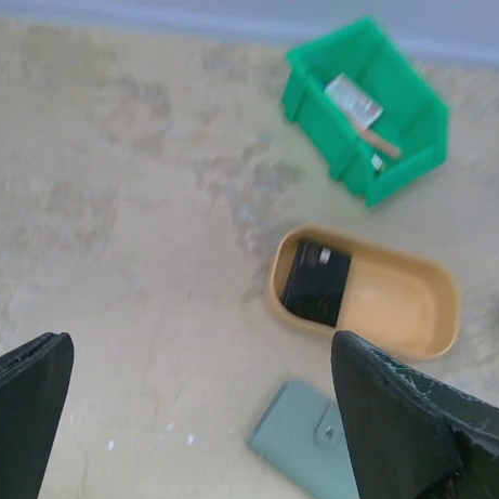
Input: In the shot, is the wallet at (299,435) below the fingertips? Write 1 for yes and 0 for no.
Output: 1.
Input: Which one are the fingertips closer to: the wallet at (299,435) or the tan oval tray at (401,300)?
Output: The wallet.
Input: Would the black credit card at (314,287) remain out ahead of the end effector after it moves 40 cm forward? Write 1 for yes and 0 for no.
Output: 0
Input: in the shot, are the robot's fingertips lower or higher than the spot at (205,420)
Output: Higher.
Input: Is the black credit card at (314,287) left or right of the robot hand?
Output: Right.
